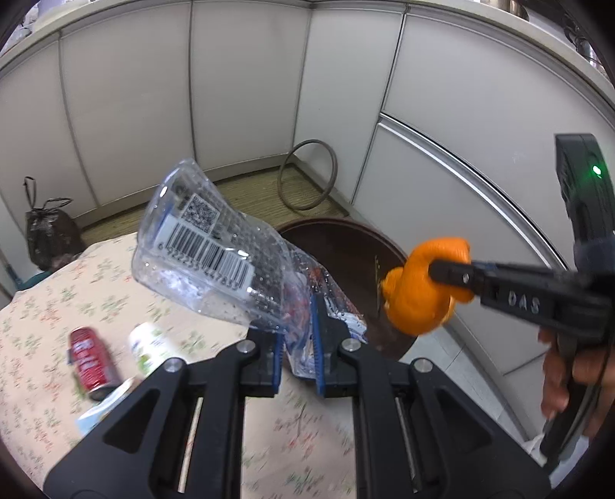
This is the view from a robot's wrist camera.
### Tell me the distance from the viewpoint to point (229, 46). I need it in millimeters.
512 mm

### The bin at (346, 246) vs the peel at (419, 292): how much deeper into the scene is the first? I need it in millimeters.
249 mm

### What is the depth value of the white paper cup at (148, 346)? I need it in millimeters.
187 mm

### Need depth of point (280, 128) from the camera. I need it in millimeters.
846 mm

### For this image, determine the depth of point (445, 330). I need it in millimeters.
572 mm

